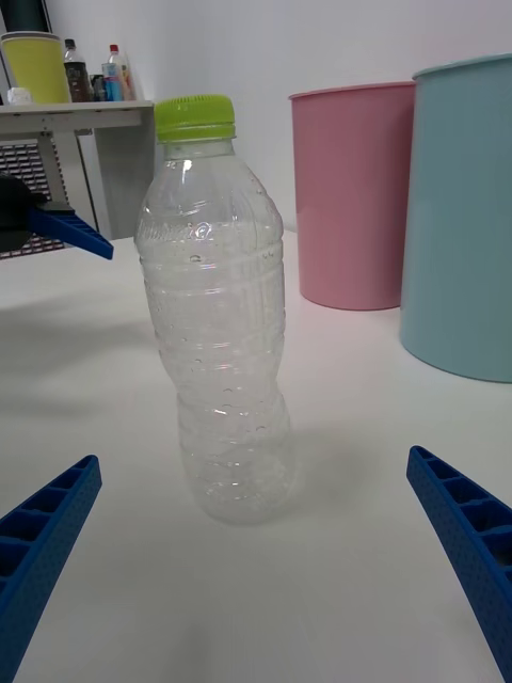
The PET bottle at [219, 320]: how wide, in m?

About 0.059 m.

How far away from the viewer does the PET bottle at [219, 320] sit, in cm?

Maybe 17.0 cm.

